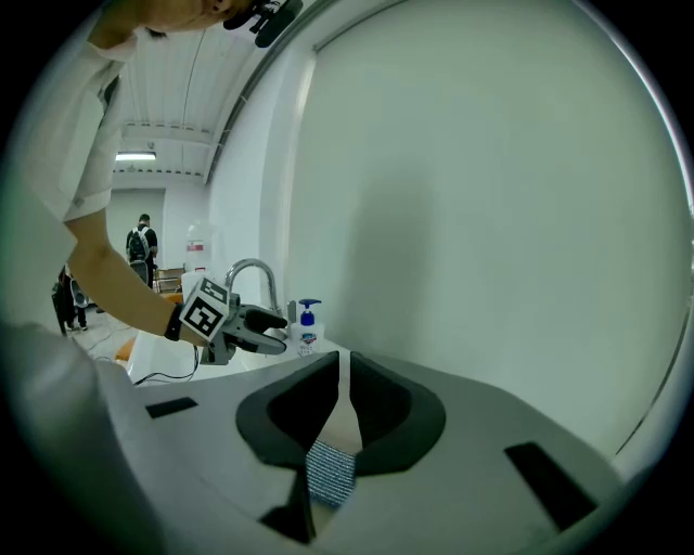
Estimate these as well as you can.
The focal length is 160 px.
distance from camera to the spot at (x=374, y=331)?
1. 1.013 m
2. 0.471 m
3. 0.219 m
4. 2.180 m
2
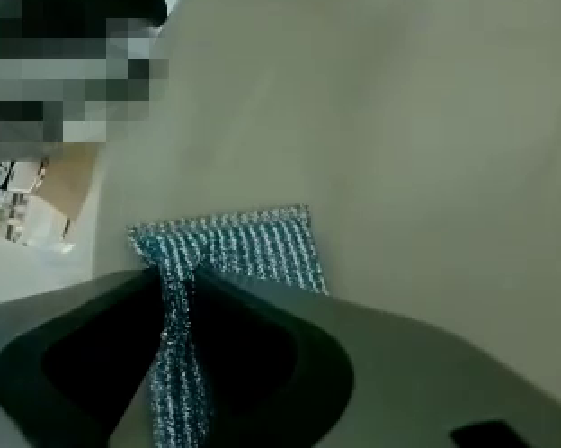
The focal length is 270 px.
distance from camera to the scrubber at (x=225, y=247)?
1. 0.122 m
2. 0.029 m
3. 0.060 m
1
